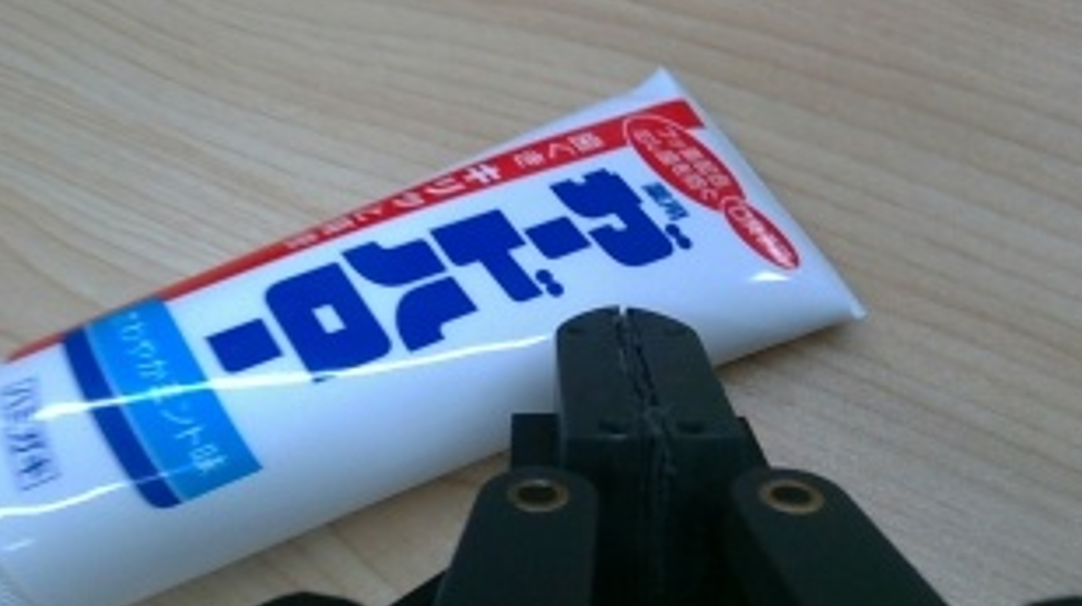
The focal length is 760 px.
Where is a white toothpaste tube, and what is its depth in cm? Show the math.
Location: (323, 373)
Edges: (245, 260), (345, 514)
Apparent span = sqrt((345 - 245)^2 + (514 - 260)^2) = 273 px
Actual span ≈ 4.0 cm
Distance = focal length * actual span / apparent span = 760 * 4.0 / 273 = 11.1 cm
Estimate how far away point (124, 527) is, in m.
0.10
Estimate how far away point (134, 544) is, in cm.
9.8
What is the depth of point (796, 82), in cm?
15.6
